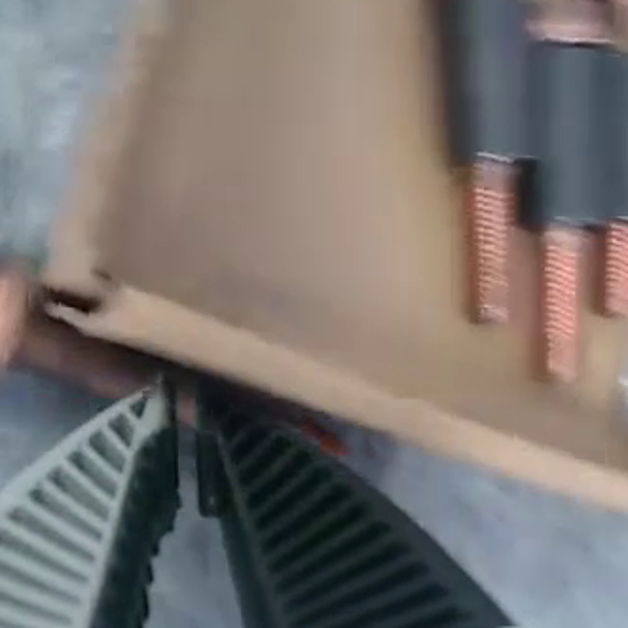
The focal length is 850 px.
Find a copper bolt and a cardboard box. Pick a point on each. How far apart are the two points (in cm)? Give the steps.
Copper bolt: at (492, 175), depth ≈ 16.5 cm
Cardboard box: at (257, 232), depth ≈ 15.3 cm
Difference across the image ≈ 4.7 cm
Depth difference = 16.5 − 15.3 = 1.2 cm
Total distance = √(difference across the image² + depth difference²) = √(4.7² + 1.2²) = 4.9 cm
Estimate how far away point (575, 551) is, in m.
0.18
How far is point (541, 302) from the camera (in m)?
0.17
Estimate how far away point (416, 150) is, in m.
0.17
